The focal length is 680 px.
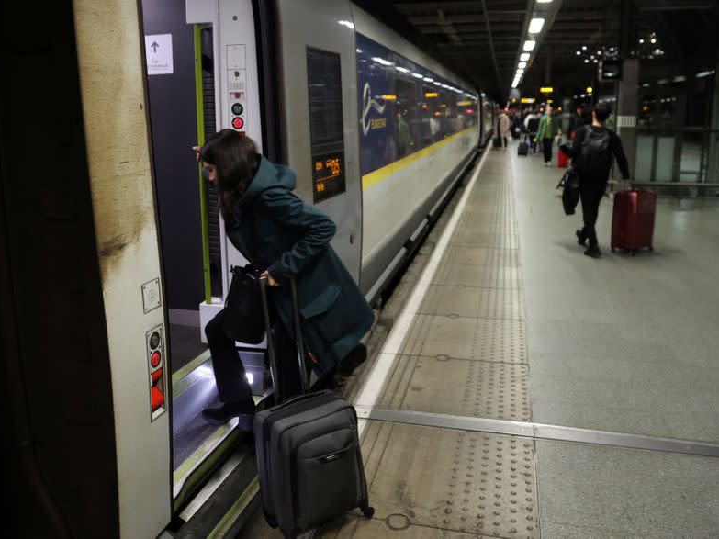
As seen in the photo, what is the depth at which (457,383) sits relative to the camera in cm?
424

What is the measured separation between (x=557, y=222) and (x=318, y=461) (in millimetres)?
8143

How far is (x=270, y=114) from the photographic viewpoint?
10.4 ft

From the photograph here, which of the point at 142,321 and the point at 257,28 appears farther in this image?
the point at 257,28

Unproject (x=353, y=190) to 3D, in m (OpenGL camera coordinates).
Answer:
(-0.04, 0.51, -4.37)

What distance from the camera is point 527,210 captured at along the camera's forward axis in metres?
11.2

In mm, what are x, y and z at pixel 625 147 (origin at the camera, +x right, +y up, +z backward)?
(4561, 2092, -11670)

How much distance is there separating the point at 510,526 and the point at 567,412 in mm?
1190

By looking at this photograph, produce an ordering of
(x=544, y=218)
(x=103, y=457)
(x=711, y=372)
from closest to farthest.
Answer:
(x=103, y=457)
(x=711, y=372)
(x=544, y=218)

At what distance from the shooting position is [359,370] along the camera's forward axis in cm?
445

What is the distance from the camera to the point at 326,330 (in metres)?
3.00

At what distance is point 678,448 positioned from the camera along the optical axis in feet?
11.1

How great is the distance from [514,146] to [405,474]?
1203 inches

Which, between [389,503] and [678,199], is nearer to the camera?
[389,503]

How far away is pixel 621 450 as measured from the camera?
3.39 metres

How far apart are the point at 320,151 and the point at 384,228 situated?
216cm

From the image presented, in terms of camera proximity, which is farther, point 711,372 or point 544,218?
point 544,218

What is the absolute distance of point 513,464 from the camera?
329cm

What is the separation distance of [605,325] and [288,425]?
356 cm

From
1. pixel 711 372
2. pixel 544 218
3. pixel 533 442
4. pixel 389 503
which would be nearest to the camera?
pixel 389 503

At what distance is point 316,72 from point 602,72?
9.12 metres

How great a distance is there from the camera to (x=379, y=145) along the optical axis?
216 inches

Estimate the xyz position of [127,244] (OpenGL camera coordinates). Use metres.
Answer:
(-0.66, 0.07, -1.93)
